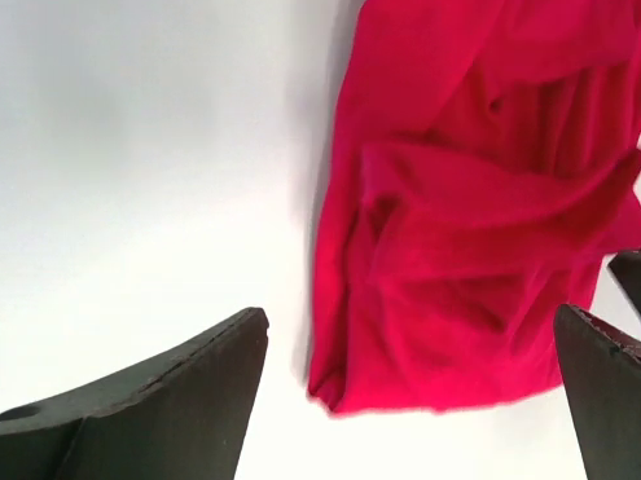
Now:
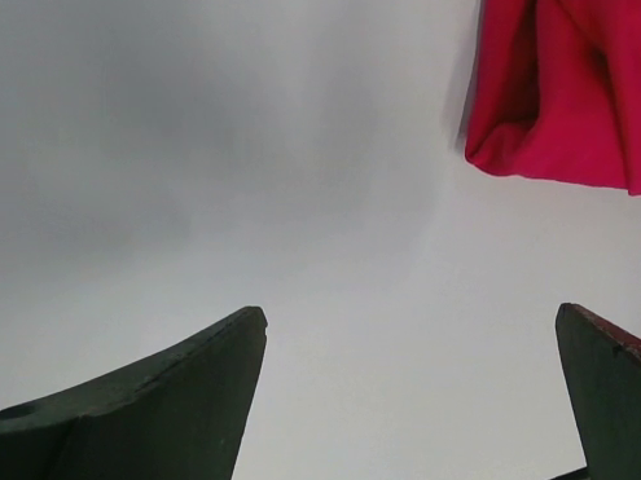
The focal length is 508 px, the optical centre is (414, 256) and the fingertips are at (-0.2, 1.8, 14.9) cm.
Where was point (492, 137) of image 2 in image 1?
[325, 384]
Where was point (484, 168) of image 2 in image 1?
[323, 403]
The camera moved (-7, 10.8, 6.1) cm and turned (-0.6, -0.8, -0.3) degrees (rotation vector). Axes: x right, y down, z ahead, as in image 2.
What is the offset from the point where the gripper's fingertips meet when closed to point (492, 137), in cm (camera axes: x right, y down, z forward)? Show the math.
Match in image 1: (325, 384)
Lens distortion: small
With the camera's turn undone = (325, 384) rotated by (0.6, 0.8, 0.3) degrees = (332, 378)
Parallax in y = 378 - 137 = 241 px
Pixels from centre = 378 - 256 = 122 px
Depth = (focal length * move down - pixels from centre * move ahead) / parallax = (508 * 10.8 - 122 * 6.1) / 241 = (5486.4 - 744.2) / 241 = 4742.2 / 241 = 19.7 cm
Right of the camera = (x - centre x) * depth / focal length = (492 - 414) * 19.7 / 508 = 3.0 cm
Down from the camera = (y - centre y) * depth / focal length = (137 - 256) * 19.7 / 508 = -4.6 cm
From the fingertips = (right, down, depth) - fingertips = (3.0, -4.6, 19.7) - (-0.2, 1.8, 14.9) = (3.2, -6.4, 4.8) cm
Would closing now pinch that exact spot? no
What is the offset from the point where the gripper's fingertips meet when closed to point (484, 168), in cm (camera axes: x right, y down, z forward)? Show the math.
Match in image 1: (323, 403)
Lens distortion: small
With the camera's turn undone = (323, 403) rotated by (0.6, 0.8, 0.3) degrees = (330, 396)
Parallax in y = 396 - 168 = 228 px
Pixels from centre = 396 - 256 = 140 px
Depth = (focal length * move down - pixels from centre * move ahead) / parallax = (508 * 10.8 - 140 * 6.1) / 228 = (5486.4 - 854) / 228 = 4632.4 / 228 = 20.3 cm
Right of the camera = (x - centre x) * depth / focal length = (484 - 414) * 20.3 / 508 = 2.8 cm
Down from the camera = (y - centre y) * depth / focal length = (168 - 256) * 20.3 / 508 = -3.5 cm
From the fingertips = (right, down, depth) - fingertips = (2.8, -3.5, 20.3) - (-0.2, 1.8, 14.9) = (3.0, -5.3, 5.4) cm
Would closing now pinch that exact spot? no
